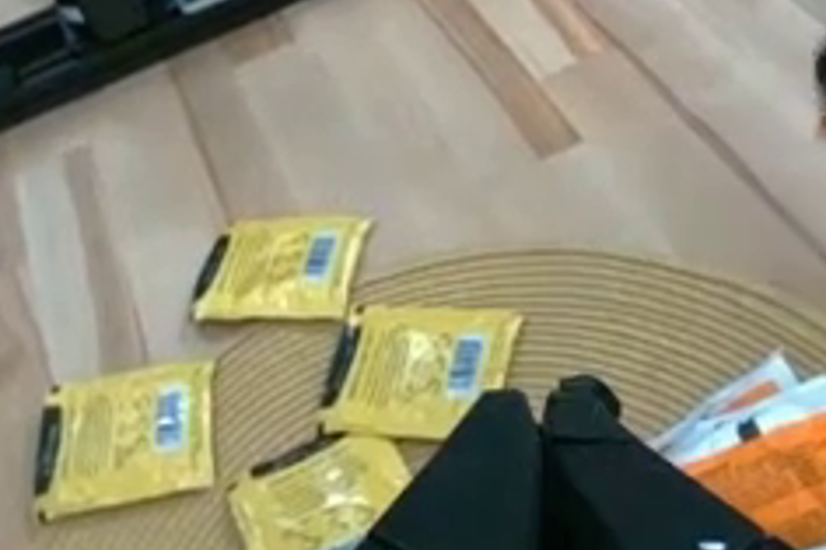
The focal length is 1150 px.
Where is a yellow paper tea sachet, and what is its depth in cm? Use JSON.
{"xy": [124, 446], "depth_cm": 46.3}
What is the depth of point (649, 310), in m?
0.46
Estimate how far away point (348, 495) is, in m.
0.42
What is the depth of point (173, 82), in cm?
63.5
